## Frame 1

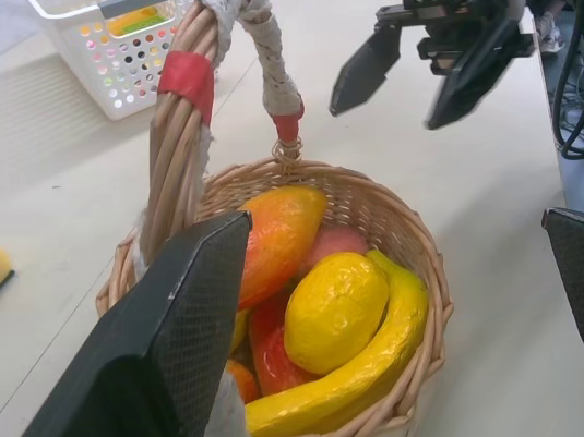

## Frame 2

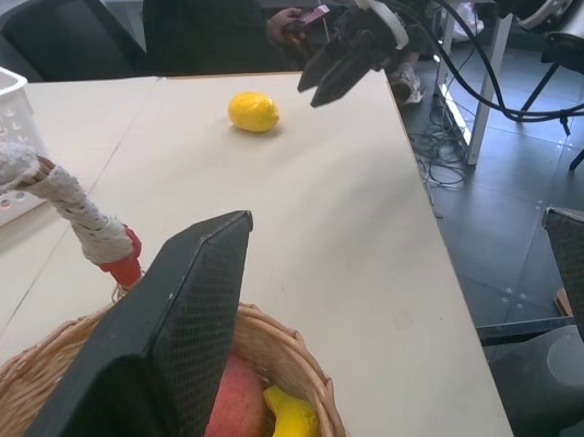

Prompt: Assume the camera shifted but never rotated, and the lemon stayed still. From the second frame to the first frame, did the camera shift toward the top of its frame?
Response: yes

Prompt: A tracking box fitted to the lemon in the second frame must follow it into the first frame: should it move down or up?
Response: down

